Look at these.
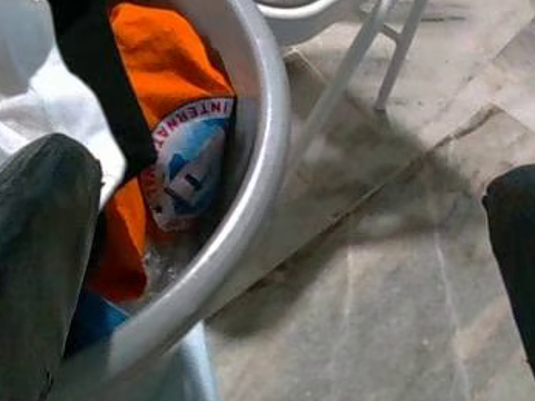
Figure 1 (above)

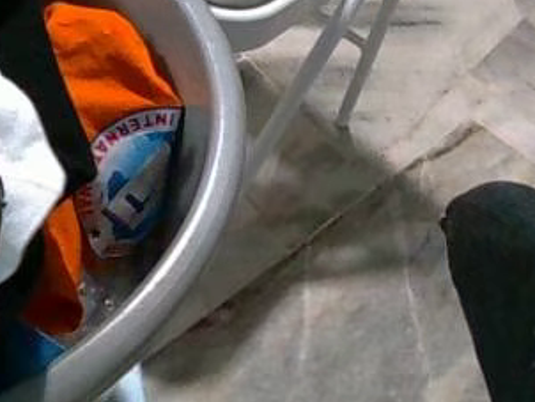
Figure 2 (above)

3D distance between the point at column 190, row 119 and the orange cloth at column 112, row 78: 4.3 cm
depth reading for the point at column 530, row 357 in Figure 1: 9.2 cm
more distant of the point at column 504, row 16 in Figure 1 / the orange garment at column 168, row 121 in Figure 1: the point at column 504, row 16 in Figure 1
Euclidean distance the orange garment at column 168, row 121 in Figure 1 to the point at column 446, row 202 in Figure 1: 77.2 cm
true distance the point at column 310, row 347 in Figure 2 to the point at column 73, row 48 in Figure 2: 65.0 cm
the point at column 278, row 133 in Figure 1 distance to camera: 28.7 cm
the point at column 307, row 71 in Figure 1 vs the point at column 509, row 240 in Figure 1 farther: the point at column 307, row 71 in Figure 1
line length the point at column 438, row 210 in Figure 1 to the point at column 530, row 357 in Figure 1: 94.3 cm
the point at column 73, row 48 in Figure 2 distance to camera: 33.4 cm
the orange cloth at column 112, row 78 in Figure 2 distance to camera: 33.5 cm
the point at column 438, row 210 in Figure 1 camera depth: 100.5 cm
